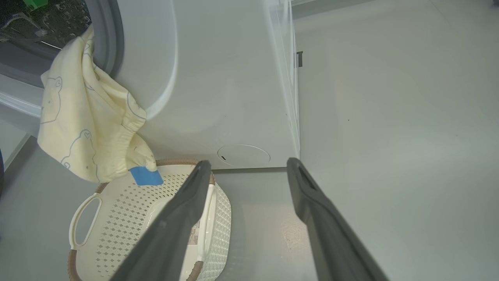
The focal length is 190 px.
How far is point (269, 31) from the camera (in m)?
0.168
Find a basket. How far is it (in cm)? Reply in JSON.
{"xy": [116, 234], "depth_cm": 42.1}
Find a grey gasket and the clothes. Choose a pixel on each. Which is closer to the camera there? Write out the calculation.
Grey gasket: at (111, 34), depth ~ 21.4 cm
Clothes: at (86, 128), depth ~ 24.1 cm
Depths: 21.4 < 24.1
Closer to the camera: grey gasket
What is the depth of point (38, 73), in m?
0.285
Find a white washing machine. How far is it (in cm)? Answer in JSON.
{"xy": [226, 98], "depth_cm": 24.8}
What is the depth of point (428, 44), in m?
0.492
